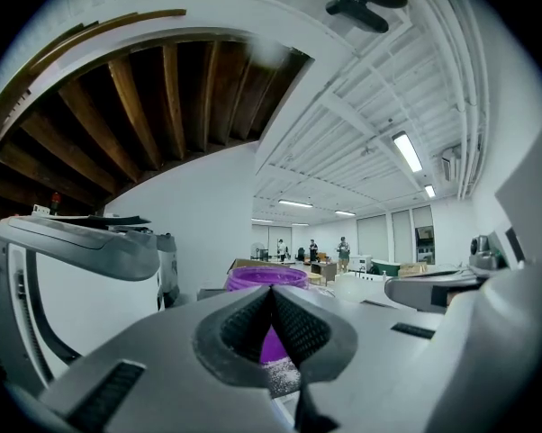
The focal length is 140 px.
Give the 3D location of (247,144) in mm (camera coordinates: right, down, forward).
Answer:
(-332, -1019, 1774)

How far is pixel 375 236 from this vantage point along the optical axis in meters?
4.48

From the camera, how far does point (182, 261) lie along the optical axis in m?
1.27

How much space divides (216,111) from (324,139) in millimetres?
1567

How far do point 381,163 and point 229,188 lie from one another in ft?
9.41

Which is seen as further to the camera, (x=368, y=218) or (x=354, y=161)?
(x=368, y=218)

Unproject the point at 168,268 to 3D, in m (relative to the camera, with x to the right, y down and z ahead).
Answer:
(-0.744, 0.378, 0.807)

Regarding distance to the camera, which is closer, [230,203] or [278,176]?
[230,203]

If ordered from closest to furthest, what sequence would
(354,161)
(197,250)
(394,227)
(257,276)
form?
(257,276), (197,250), (354,161), (394,227)

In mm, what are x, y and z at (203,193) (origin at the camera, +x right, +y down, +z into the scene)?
(-768, -273, 1450)

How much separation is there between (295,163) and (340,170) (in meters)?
1.02

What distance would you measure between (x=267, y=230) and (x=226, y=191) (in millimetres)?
4028

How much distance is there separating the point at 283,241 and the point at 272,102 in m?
5.16

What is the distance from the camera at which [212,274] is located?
1428 mm

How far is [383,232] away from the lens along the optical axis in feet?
14.00

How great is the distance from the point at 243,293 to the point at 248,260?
3.430ft

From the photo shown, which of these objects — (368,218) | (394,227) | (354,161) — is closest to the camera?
(354,161)

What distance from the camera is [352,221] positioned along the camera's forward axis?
17.059 feet

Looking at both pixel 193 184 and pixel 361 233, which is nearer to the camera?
pixel 193 184

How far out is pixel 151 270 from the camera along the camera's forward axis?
0.32m

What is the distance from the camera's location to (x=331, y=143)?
6.317ft

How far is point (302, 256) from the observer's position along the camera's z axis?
569.5cm

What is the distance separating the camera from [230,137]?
62.10 inches
